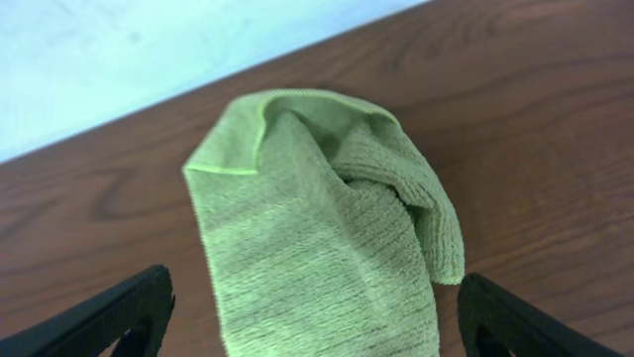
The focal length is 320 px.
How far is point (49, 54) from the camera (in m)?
0.28
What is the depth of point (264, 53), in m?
0.33
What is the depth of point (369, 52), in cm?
29.3
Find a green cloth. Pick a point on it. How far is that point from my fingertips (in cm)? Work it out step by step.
Where the fingertips would meet: pixel (313, 295), depth ≈ 9.5 cm
Green cloth: pixel (329, 227), depth ≈ 21.6 cm
Forward = object depth - fingertip depth = 21.6 - 9.5 = 12.1 cm
Right of the fingertips ≈ 1.0 cm
Down from the fingertips ≈ -0.1 cm
Total distance = √(forward² + right² + down²) = √(12.1² + 1.0² + (-0.1)²) = 12.1 cm
